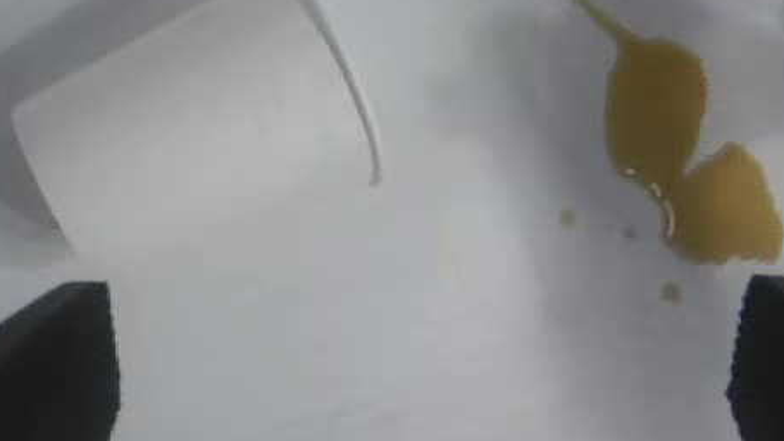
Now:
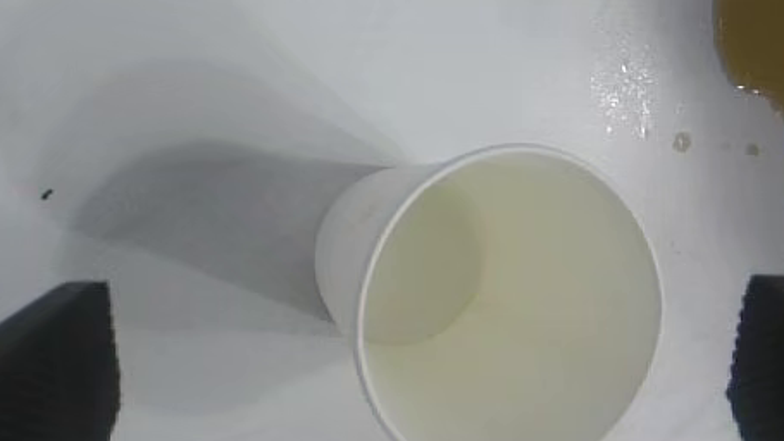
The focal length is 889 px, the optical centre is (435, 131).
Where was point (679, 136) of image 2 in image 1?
[566, 213]
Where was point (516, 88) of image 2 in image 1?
[423, 149]
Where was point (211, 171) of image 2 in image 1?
hidden
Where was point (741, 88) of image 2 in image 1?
[624, 178]
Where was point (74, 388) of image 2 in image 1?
on the gripper
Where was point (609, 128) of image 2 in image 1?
[503, 196]
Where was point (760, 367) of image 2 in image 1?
on the gripper
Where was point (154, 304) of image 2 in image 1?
hidden
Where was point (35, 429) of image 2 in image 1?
on the gripper
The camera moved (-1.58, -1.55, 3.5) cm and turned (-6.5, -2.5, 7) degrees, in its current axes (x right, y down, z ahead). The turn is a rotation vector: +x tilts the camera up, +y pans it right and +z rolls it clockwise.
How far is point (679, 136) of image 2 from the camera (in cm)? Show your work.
Match in image 1: (566, 213)
Lens distortion: small
Without the rotation = (566, 213) rotated by (6.5, 2.5, -7) degrees = (608, 93)
Disparity in x = 608 - 679 = -71 px
Pixels from centre = 608 - 435 = 173 px
Depth = (focal length * move right - pixels from centre * move ahead) / disparity = (889 * (-1.58) - 173 * 3.5) / (-71) = (-1404.62 - 605.5) / (-71) = -2010.12 / (-71) = 28.3 cm
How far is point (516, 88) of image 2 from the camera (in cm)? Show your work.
Match in image 1: (423, 149)
Lens distortion: small
Without the rotation = (423, 149) rotated by (6.5, 2.5, -7) degrees = (458, 47)
Disparity in x = 458 - 516 = -58 px
Pixels from centre = 458 - 435 = 23 px
Depth = (focal length * move right - pixels from centre * move ahead) / disparity = (889 * (-1.58) - 23 * 3.5) / (-58) = (-1404.62 - 80.5) / (-58) = -1485.12 / (-58) = 25.6 cm
